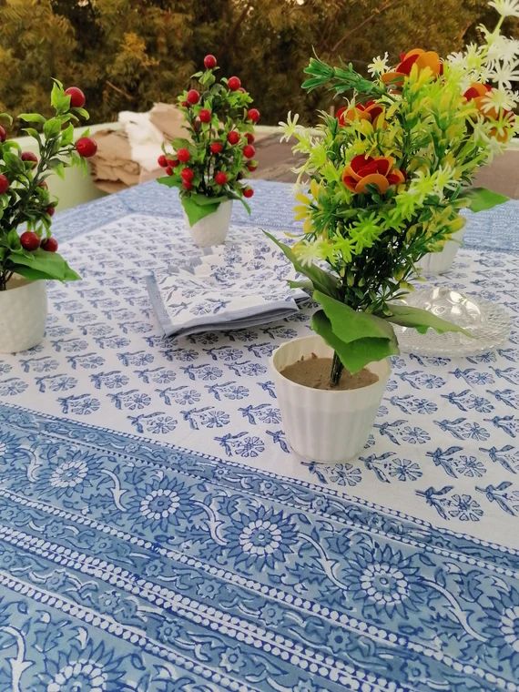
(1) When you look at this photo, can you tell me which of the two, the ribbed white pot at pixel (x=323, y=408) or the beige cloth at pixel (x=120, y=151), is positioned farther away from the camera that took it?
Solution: The beige cloth
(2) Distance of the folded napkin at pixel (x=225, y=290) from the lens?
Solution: About 95.5 cm
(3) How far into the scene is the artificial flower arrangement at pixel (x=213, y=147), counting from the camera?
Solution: About 106.4 cm
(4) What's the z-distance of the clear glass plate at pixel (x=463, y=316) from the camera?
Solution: About 92.2 cm
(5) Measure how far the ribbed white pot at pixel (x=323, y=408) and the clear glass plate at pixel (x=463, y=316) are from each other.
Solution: About 27.4 cm
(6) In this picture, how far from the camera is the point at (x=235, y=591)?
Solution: About 64.1 cm
